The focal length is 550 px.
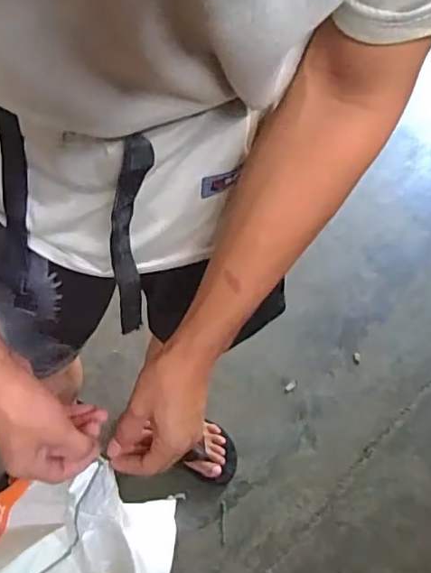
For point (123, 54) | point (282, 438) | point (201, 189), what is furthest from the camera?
point (282, 438)

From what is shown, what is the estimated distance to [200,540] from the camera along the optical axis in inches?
39.69

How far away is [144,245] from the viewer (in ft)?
1.56

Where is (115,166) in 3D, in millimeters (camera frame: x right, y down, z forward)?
(-71, -83, 399)

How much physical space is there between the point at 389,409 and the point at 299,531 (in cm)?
34.2

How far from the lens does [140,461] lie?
1.438ft

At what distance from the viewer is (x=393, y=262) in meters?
1.39

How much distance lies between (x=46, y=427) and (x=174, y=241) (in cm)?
19.1

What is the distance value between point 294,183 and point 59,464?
284mm

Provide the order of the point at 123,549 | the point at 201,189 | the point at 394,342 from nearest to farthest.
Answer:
the point at 201,189 → the point at 123,549 → the point at 394,342

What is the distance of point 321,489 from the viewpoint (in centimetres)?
107.8

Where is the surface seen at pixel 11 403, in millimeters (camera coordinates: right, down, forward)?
(-145, 84, 381)

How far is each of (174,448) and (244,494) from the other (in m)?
0.71

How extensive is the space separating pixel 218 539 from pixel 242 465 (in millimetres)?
153

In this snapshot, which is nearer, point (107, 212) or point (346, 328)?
point (107, 212)

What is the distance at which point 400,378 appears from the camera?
1.22 metres

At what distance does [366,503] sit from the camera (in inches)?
42.45

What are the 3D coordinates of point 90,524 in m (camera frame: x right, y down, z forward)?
(-0.114, 0.217, 0.476)

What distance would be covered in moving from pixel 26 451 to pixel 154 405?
0.10 metres

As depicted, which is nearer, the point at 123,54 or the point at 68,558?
the point at 123,54

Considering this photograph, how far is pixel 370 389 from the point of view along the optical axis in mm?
1203

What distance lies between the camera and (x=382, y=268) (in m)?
1.38

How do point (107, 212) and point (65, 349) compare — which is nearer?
point (107, 212)
